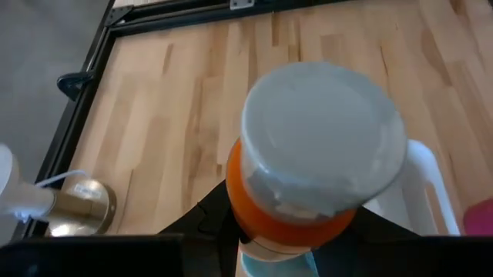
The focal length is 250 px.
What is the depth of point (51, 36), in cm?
213.2
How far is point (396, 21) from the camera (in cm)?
43.2
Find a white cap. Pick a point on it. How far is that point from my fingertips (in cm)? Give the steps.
Where the fingertips would meet: at (271, 184), depth ~ 11.0 cm
White cap: at (324, 141), depth ~ 5.2 cm
Forward = object depth - fingertip depth = 5.2 - 11.0 = -5.8 cm
Right of the fingertips ~ 0.6 cm
Down from the fingertips ~ -1.9 cm
Distance = sqrt(forward**2 + right**2 + down**2) = sqrt((-5.8)**2 + 0.6**2 + (-1.9)**2) = 6.1 cm
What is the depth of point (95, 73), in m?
0.502
